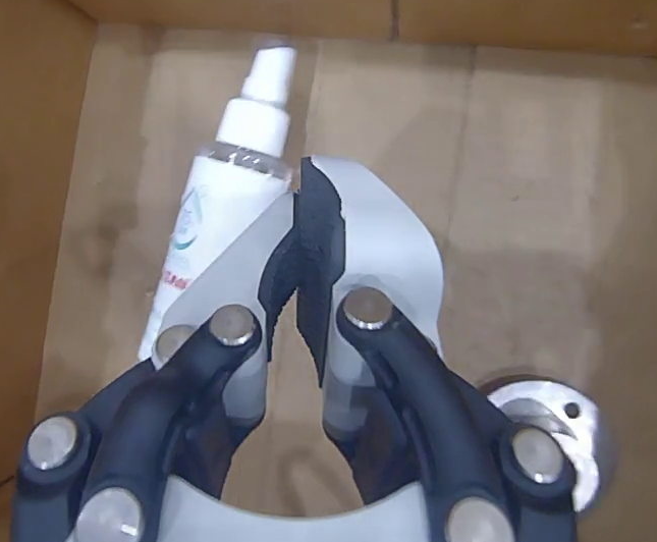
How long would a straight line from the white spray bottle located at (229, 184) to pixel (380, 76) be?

~80 mm

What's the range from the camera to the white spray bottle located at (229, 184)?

I'd estimate 174 mm.

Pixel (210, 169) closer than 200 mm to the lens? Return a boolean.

true

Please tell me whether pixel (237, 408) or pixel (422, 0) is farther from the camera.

Pixel (422, 0) is farther.

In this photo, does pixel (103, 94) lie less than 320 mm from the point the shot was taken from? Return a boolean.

true

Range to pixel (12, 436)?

About 220 mm.

